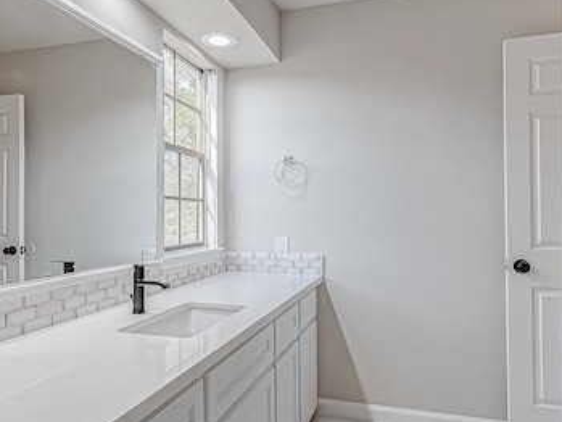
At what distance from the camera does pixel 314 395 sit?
111 inches

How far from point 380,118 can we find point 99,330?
1.99 m

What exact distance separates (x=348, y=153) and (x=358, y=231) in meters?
0.48

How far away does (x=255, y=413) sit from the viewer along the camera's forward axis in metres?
1.73

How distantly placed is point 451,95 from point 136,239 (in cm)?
192

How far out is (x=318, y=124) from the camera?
294cm

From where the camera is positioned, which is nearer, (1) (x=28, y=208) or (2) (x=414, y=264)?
(1) (x=28, y=208)

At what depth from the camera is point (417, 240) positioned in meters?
2.76

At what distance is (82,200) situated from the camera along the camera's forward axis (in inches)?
71.2

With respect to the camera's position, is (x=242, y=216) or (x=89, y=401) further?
(x=242, y=216)

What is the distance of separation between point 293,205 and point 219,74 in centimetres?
99

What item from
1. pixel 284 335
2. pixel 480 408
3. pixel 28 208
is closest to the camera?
pixel 28 208

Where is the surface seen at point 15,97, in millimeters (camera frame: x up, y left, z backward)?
(373, 875, -1509)

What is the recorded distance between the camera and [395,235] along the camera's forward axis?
110 inches

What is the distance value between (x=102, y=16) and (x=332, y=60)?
58.7 inches

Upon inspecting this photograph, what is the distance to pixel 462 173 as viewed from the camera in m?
2.70

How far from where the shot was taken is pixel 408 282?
9.12ft

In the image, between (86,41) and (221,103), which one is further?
(221,103)

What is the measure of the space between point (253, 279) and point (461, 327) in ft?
3.99

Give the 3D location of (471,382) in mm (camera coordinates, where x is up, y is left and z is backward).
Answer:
(-973, -1073, -2693)

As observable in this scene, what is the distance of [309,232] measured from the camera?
2.96 meters

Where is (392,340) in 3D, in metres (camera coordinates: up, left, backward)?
(-0.77, -0.66, -2.82)

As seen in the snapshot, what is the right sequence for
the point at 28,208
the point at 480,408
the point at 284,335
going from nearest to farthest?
the point at 28,208 < the point at 284,335 < the point at 480,408
